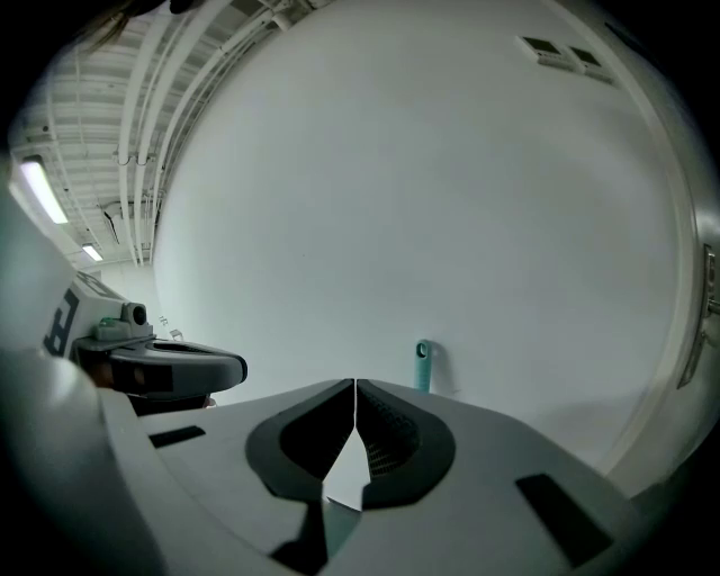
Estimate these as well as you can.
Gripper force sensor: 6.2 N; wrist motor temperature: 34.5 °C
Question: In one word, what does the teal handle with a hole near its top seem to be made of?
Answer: Plastic

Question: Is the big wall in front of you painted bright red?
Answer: No, it's white or pale grey.

Question: Work out how far the spot at (441, 162) is from the camera's viewpoint. In centimeters, please. Leave out the unit.
Answer: 18.5

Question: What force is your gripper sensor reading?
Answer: My gripper force sensor reads 6.2 N.

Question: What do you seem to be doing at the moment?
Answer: I seem to be reaching toward a teal-handled object by the wall, perhaps to pick it up.

Question: So is the spot at (326, 213) further from the camera than 60cm, would you say? Answer yes or no.
Answer: no

Question: Is the spot near (423, 366) farther from the camera than the spot at (360, 306)? Answer yes or no.
Answer: no

